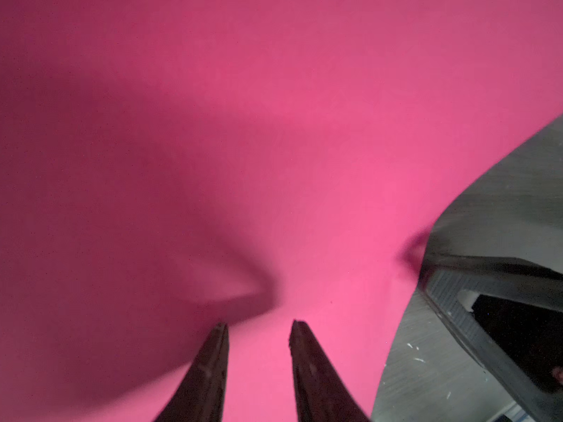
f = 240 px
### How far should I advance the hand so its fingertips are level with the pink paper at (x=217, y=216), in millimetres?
8 mm forward.

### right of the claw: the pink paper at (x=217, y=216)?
nope

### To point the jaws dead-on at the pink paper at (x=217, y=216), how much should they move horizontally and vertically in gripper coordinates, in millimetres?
13 mm left, 48 mm up.

